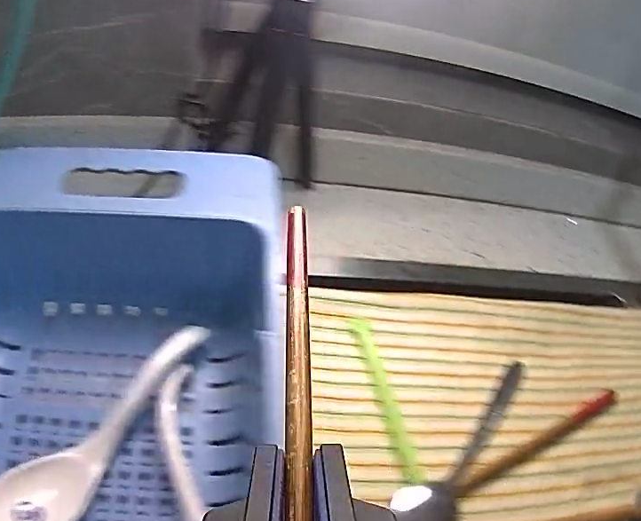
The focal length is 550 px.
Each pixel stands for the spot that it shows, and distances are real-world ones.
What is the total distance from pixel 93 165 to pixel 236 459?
0.630ft

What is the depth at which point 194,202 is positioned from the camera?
29.9 cm

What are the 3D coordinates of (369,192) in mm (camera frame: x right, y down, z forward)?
(45, -62, 491)

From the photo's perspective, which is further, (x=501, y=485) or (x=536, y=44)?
(x=536, y=44)

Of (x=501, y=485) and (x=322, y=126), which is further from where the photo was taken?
(x=322, y=126)

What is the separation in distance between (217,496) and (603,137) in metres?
0.511

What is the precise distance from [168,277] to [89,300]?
0.055 m

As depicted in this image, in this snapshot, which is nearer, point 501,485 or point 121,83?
point 501,485

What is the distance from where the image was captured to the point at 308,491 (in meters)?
0.110

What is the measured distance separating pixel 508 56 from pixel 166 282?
1.272 feet

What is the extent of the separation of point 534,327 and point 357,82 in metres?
0.254

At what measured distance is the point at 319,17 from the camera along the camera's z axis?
1.450ft

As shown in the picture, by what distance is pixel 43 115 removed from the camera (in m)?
0.407

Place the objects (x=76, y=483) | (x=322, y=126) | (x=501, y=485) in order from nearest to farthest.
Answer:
(x=76, y=483)
(x=501, y=485)
(x=322, y=126)

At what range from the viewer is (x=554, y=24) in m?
0.465

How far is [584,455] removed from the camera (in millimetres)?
285

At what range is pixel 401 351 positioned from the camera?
0.315 meters

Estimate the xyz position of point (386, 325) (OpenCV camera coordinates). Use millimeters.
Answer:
(40, 39, 327)

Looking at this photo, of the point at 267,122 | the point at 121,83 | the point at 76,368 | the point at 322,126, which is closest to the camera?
the point at 76,368

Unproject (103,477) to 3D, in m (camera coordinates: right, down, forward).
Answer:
(-0.111, 0.109, 0.246)

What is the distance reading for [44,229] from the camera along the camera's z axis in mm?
279

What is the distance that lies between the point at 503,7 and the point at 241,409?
16.44 inches

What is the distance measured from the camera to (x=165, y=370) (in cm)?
29.2
